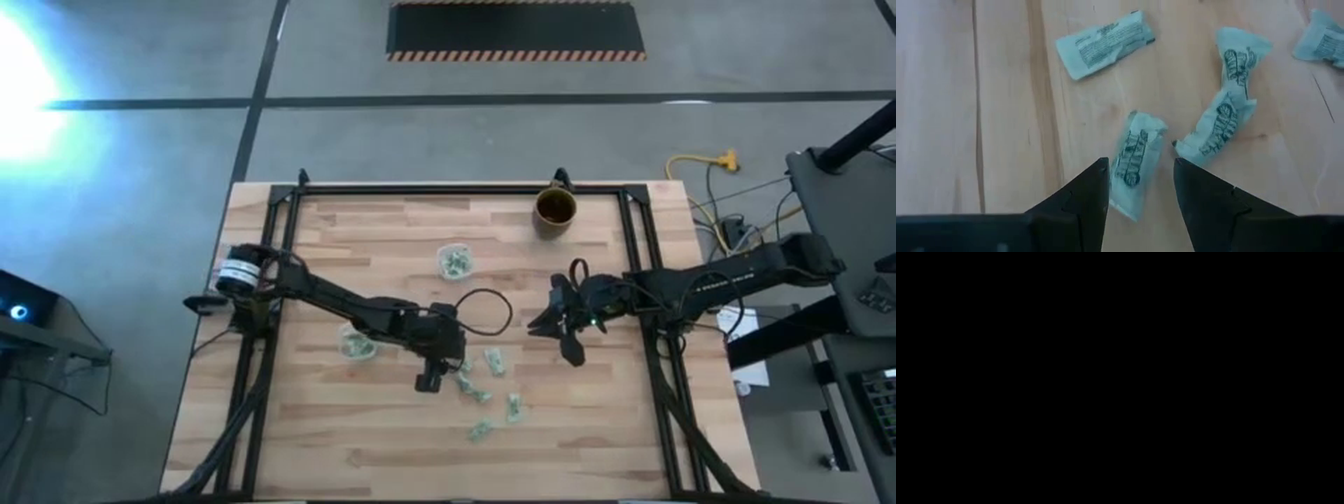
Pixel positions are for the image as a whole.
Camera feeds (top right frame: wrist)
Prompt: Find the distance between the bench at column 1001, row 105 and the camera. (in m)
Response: The camera is 0.134 m from the bench at column 1001, row 105.

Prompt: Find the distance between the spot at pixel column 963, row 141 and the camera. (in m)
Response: The camera is 0.128 m from the spot at pixel column 963, row 141.

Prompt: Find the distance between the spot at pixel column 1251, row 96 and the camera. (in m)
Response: The camera is 0.140 m from the spot at pixel column 1251, row 96.

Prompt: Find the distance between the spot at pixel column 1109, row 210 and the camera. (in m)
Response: The camera is 0.120 m from the spot at pixel column 1109, row 210.

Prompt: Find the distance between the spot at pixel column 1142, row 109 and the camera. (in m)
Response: The camera is 0.136 m from the spot at pixel column 1142, row 109.

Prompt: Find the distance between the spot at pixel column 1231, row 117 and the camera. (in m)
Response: The camera is 0.119 m from the spot at pixel column 1231, row 117.

